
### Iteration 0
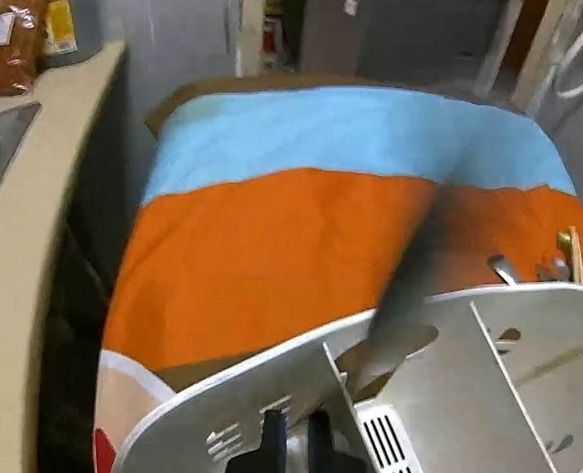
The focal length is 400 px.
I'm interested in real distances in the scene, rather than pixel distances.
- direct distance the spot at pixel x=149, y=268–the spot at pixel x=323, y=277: 0.123 m

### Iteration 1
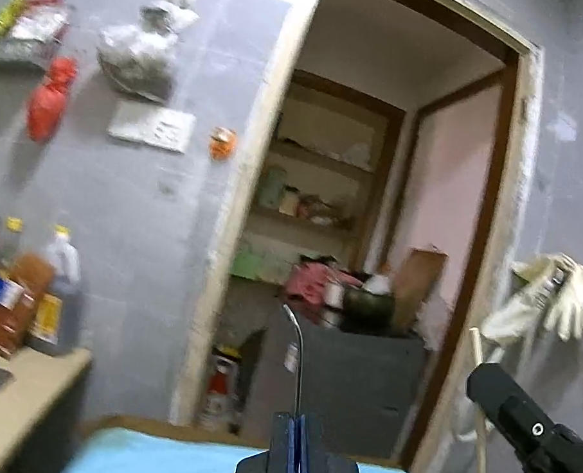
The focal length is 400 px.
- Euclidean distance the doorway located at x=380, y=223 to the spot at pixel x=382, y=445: 1.236 m

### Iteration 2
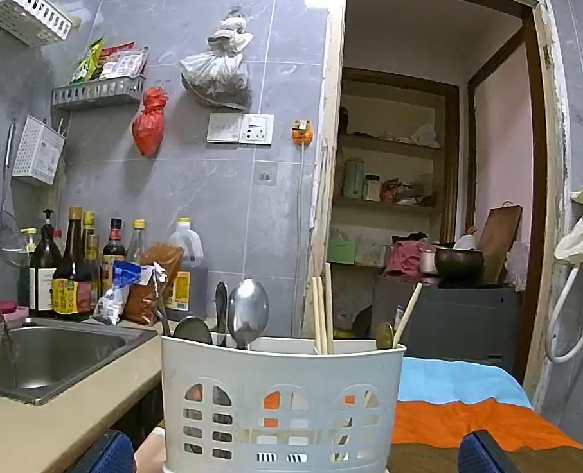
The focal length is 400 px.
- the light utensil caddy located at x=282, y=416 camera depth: 0.247 m
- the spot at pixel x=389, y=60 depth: 2.279 m
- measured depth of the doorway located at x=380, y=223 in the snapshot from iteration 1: 2.192 m
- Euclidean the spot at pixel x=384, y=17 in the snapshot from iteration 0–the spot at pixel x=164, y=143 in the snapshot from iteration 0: 0.954 m
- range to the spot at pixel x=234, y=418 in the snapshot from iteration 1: 1.719 m
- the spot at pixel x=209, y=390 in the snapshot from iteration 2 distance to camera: 0.250 m
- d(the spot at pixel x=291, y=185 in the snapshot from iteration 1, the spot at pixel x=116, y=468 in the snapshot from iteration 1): 1.975 m
